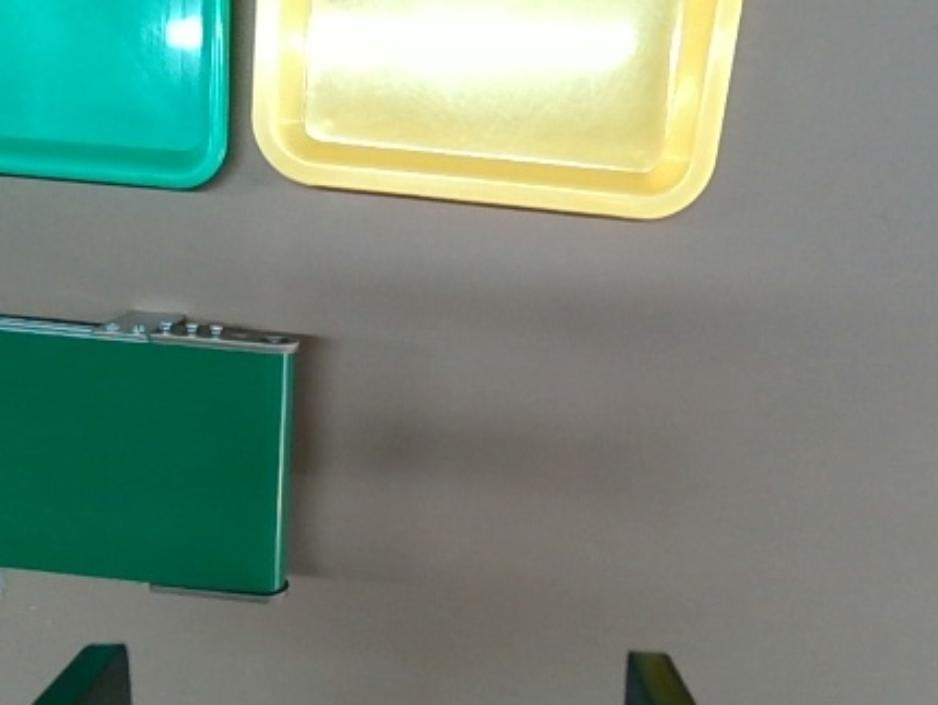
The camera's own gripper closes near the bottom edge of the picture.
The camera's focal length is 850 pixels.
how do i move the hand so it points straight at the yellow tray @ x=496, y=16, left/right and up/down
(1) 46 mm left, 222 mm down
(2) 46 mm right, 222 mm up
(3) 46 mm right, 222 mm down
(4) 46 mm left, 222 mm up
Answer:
(2)
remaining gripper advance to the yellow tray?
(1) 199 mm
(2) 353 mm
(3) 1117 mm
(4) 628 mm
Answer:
(2)
